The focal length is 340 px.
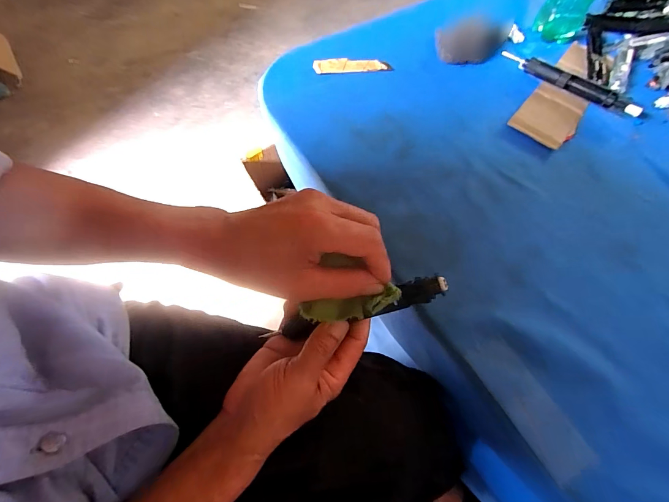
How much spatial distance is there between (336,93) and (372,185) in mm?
151

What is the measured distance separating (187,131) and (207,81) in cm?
25.2

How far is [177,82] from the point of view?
1.349 m

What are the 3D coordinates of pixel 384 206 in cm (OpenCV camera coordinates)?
(5.5, -5.0, 37.9)

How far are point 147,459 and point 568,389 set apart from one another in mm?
363

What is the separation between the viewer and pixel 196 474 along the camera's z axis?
250mm

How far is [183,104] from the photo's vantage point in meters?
1.305

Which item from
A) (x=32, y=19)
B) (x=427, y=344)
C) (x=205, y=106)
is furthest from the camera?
(x=32, y=19)

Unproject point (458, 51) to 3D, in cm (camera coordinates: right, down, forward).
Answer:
(17.8, -28.7, 49.3)

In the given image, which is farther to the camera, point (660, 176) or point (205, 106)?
point (205, 106)

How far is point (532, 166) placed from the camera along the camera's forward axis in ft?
1.338

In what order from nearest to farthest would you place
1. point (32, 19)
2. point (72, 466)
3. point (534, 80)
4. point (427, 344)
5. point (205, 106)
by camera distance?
point (72, 466), point (427, 344), point (534, 80), point (205, 106), point (32, 19)

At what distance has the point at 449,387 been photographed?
0.350 metres

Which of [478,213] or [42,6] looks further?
[42,6]

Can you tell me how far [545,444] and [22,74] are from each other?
183.6 centimetres

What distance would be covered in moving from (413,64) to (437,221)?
25.4cm

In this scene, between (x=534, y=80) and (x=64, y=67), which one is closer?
(x=534, y=80)

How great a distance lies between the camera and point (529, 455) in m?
0.281

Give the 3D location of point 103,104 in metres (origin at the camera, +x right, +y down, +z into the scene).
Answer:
(-0.862, -0.547, 1.279)

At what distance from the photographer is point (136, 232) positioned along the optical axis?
10.21 inches

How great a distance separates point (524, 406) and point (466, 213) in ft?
0.639

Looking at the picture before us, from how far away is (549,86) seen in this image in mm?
462

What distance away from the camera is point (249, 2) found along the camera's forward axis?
159.8cm
